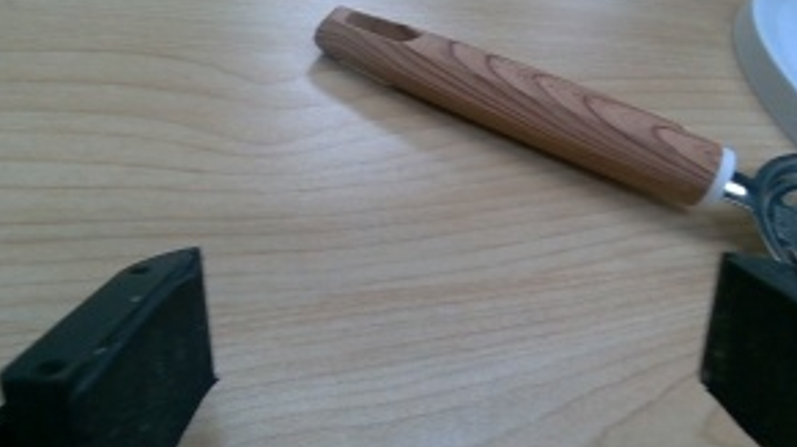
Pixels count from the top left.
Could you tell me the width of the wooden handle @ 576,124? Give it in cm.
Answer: 1.9 cm
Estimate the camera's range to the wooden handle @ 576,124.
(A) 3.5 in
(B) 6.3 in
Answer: (B)
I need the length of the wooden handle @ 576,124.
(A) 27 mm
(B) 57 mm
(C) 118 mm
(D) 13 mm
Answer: (C)
